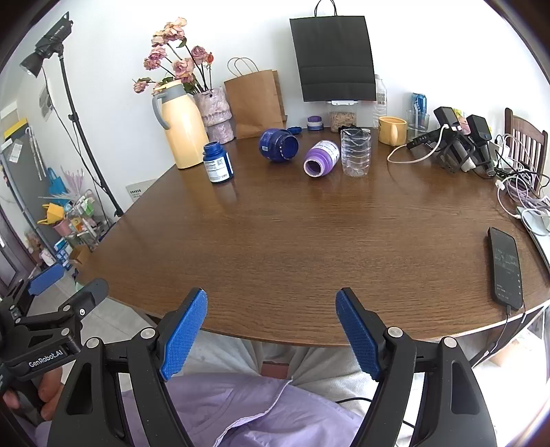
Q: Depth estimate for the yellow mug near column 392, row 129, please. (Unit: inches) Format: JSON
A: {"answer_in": 19}
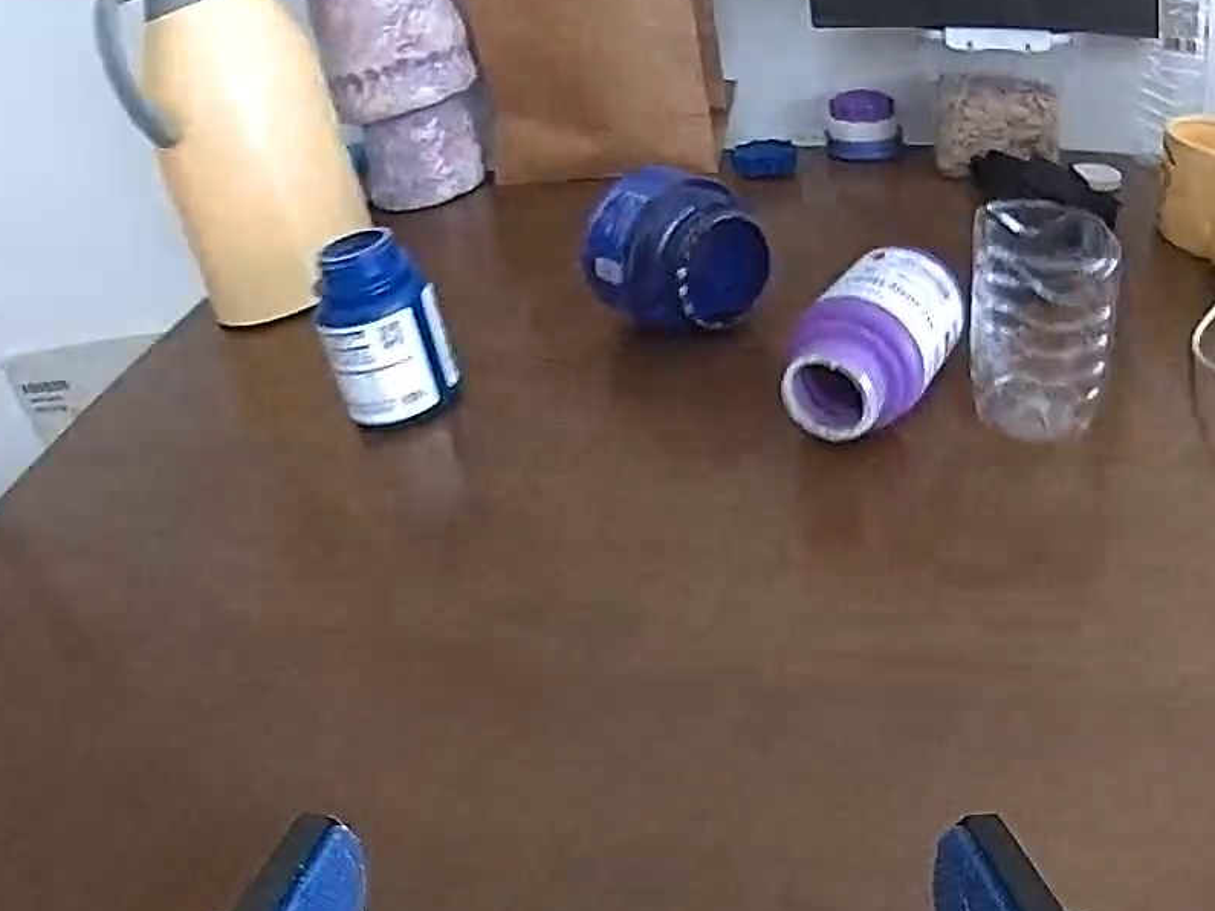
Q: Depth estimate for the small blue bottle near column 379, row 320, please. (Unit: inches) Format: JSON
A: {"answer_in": 17}
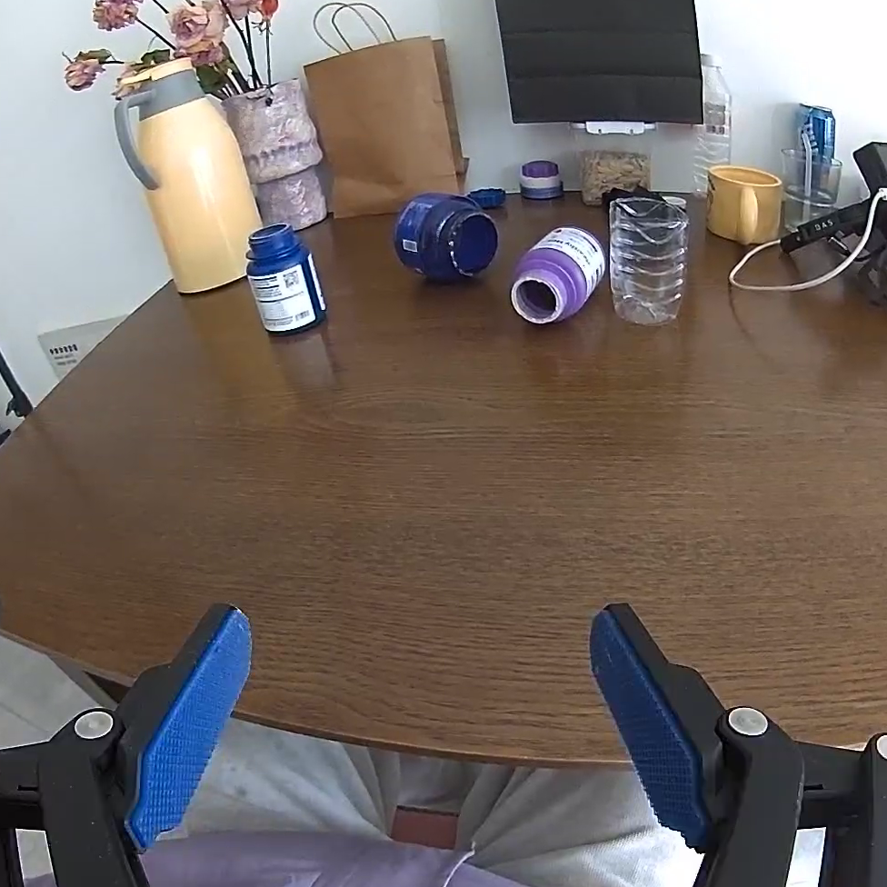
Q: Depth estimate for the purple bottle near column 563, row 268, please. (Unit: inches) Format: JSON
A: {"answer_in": 16}
